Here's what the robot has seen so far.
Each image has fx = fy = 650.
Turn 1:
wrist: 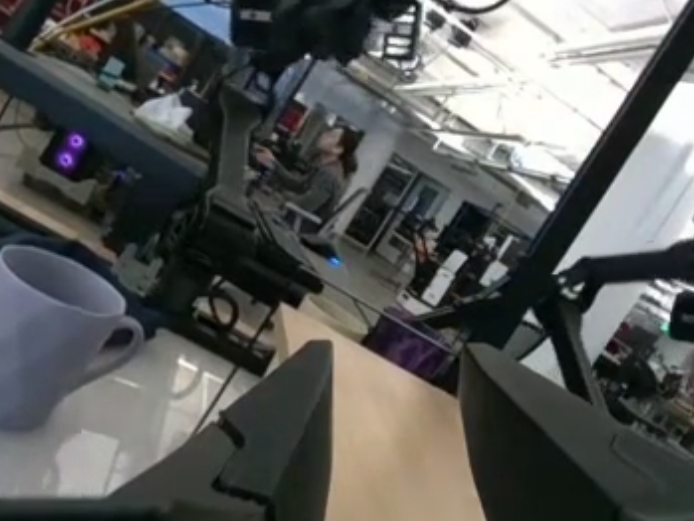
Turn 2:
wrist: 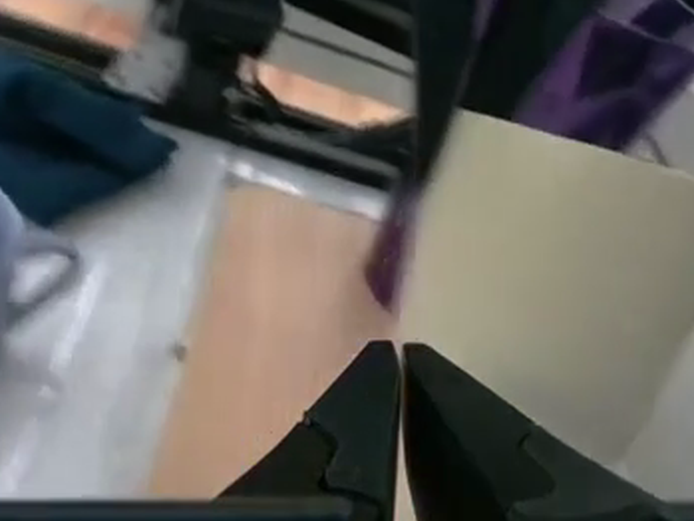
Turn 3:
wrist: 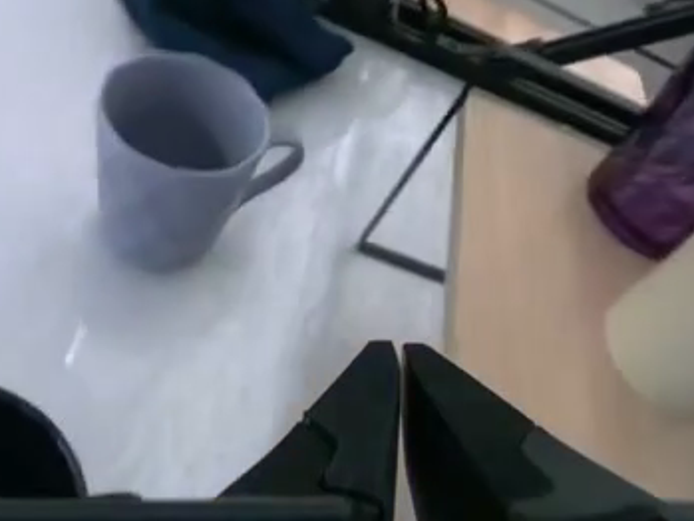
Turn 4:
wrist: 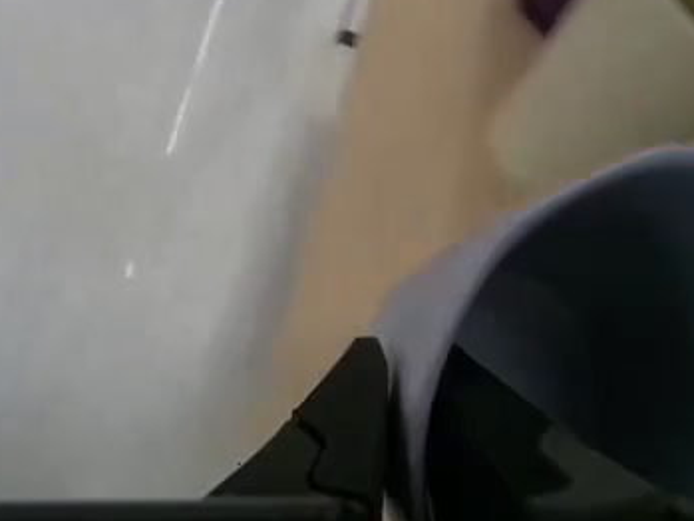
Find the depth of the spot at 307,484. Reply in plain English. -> The distance from the camera to the spot at 307,484 is 6.0 cm.
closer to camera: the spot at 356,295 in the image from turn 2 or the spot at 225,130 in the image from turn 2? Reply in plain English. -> The spot at 356,295 in the image from turn 2 and the spot at 225,130 in the image from turn 2 differ in depth, and the closer of them is the spot at 356,295 in the image from turn 2.
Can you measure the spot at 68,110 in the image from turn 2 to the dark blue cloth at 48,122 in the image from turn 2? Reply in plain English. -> The estimated distance from the dark blue cloth at 48,122 in the image from turn 2 to the spot at 68,110 in the image from turn 2 is 1.7 cm.
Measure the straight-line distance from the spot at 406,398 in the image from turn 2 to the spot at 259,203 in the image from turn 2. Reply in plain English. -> The spot at 406,398 in the image from turn 2 and the spot at 259,203 in the image from turn 2 are 24.6 cm apart.
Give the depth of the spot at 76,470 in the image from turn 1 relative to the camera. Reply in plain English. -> In camera coordinates, the spot at 76,470 in the image from turn 1 has a depth of 40.9 cm.
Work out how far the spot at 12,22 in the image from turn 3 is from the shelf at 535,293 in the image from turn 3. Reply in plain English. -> The shelf at 535,293 in the image from turn 3 lies at a distance from the spot at 12,22 in the image from turn 3 of about 48.0 cm.
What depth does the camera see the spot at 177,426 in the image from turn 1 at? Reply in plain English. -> Relative to the camera, the spot at 177,426 in the image from turn 1 sits at a depth of 53.7 cm.
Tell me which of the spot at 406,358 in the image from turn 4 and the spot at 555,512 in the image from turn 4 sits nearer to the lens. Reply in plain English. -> Of the spot at 406,358 in the image from turn 4 and the spot at 555,512 in the image from turn 4, the camera is closer to the spot at 555,512 in the image from turn 4.
